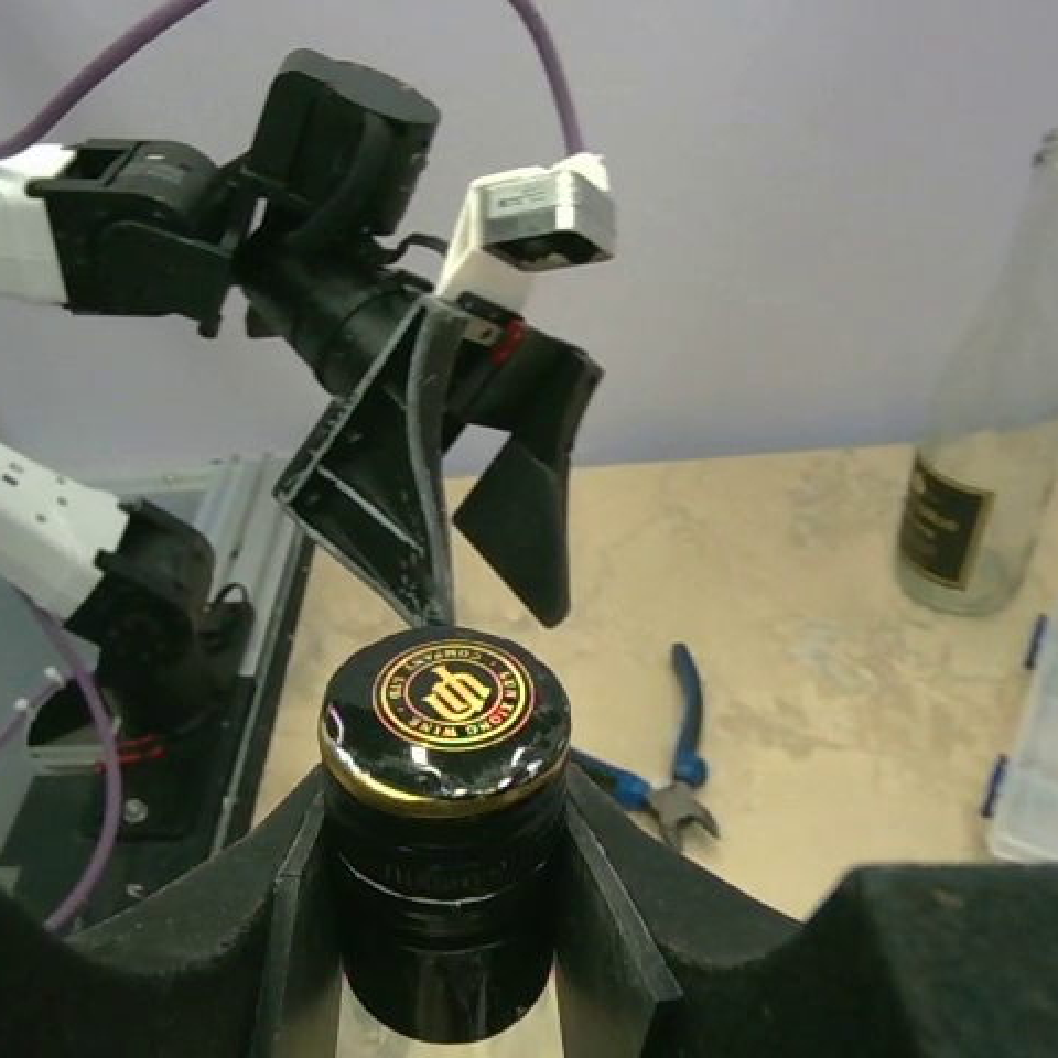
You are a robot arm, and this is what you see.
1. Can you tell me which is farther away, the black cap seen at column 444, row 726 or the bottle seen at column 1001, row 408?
I'd go with the bottle.
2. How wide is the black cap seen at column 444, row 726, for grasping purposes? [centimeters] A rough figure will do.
3 centimeters, roughly.
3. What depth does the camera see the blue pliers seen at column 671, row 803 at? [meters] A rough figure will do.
0.53 meters.
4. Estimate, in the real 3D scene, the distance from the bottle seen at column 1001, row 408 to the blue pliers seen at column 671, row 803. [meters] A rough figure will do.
About 0.29 meters, straight-line.
